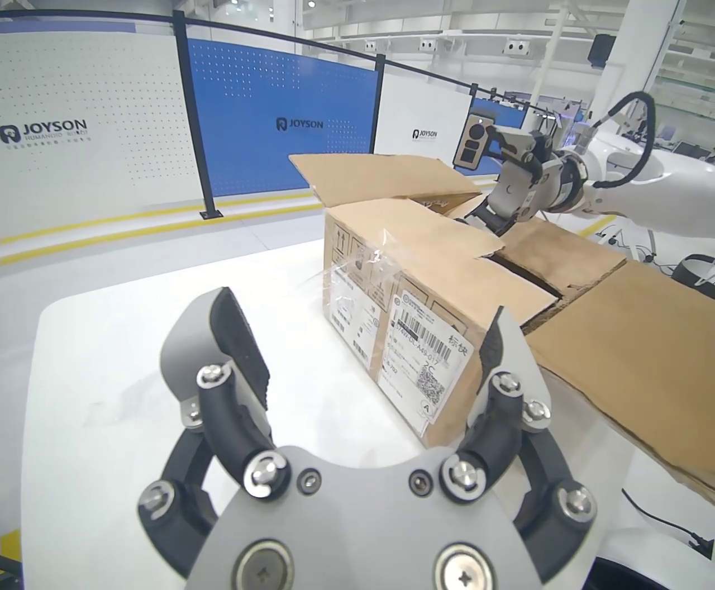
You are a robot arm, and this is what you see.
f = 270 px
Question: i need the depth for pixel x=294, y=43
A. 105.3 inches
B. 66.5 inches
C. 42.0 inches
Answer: B.

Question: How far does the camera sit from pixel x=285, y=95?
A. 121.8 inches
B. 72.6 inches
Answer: B.

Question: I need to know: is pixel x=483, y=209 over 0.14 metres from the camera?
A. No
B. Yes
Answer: B.

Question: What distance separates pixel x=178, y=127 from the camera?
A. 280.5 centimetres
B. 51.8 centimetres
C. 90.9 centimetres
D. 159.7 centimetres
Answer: D.

